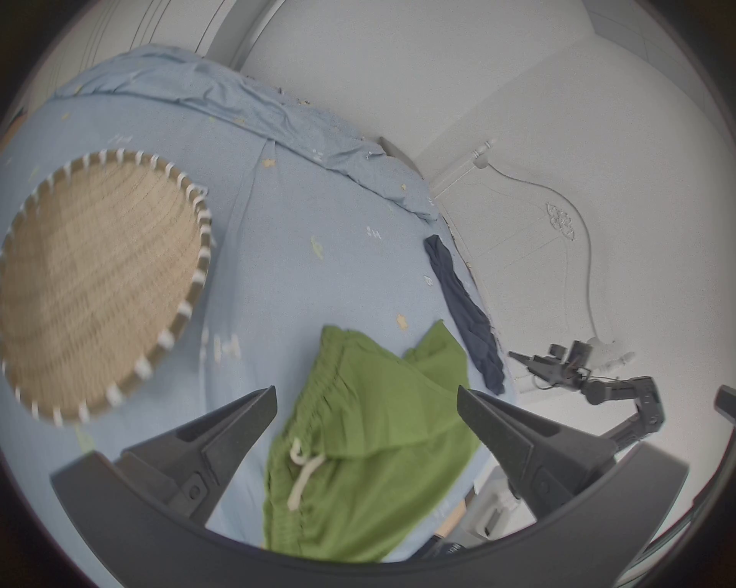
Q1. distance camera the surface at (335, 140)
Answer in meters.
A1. about 0.526 meters

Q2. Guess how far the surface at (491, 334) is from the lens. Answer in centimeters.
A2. about 67.4 centimeters

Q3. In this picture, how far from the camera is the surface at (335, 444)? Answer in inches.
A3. about 7.0 inches

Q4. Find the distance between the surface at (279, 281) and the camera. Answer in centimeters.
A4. about 27.0 centimeters

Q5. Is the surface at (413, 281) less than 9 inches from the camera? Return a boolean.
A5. false

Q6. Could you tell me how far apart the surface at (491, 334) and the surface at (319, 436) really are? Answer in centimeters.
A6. about 71.9 centimeters

